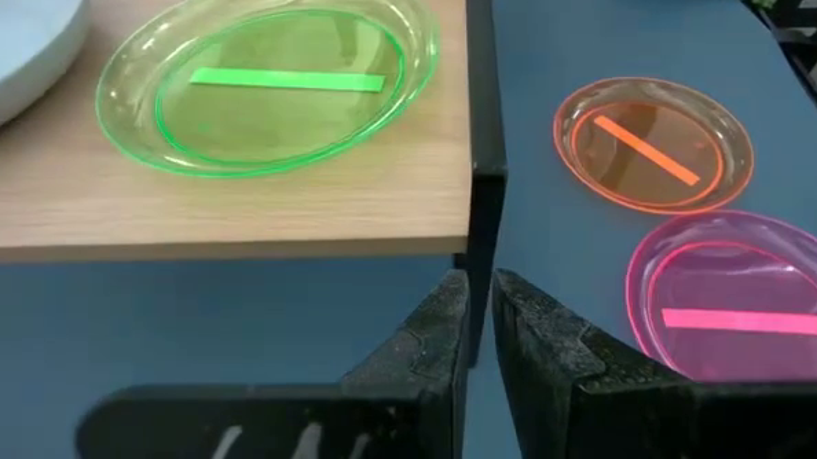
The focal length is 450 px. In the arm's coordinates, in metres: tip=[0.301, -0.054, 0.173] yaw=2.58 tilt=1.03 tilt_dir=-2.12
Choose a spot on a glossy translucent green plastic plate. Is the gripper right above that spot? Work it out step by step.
Glossy translucent green plastic plate: at (262, 88)
Going straight down, the gripper lands at: (470, 450)
Error right in the picture ≈ -0.097 m
Error up in the picture ≈ 0.126 m
Picture right, in the arm's axes = (cos(yaw), sin(yaw)) = (cos(2.58), sin(2.58)) = (-0.846, 0.533)
Picture up, in the arm's axes = (-sin(yaw), cos(yaw)) = (-0.533, -0.846)
Move = error right · picture right + error up · picture up = -0.097 · (-0.846, 0.533) + 0.126 · (-0.533, -0.846) = (0.015, -0.158) m
Target = tip + move = (0.301, -0.054) + (0.015, -0.158) = (0.316, -0.212) m
Distance to move = √(0.015² + (-0.158)²) = 0.159 m
Lined up (within 0.02 m)? 0.159 ≥ 0.02, so no
